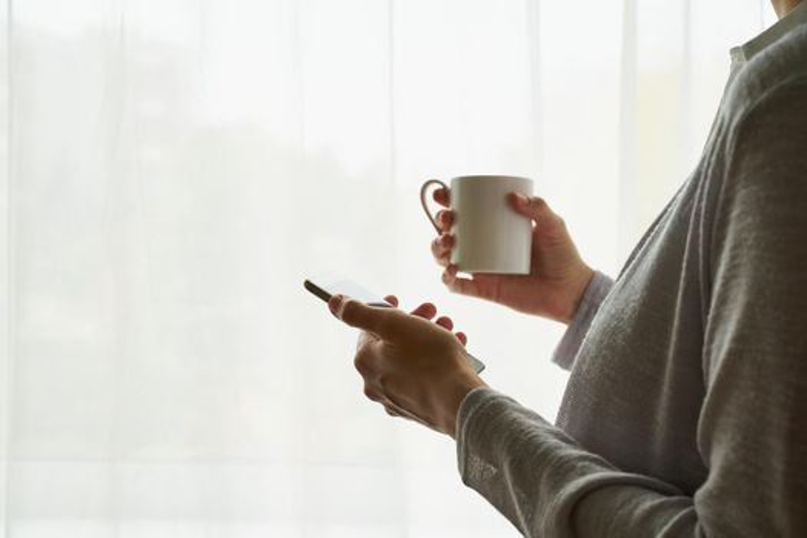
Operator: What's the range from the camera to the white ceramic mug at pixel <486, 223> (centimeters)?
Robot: 117.7 cm, roughly.
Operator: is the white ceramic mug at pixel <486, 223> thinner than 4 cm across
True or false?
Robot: False
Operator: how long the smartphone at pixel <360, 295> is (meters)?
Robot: Somewhere around 0.157 m.
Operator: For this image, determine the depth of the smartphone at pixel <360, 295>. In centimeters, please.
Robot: The camera is 108.4 cm from the smartphone at pixel <360, 295>.
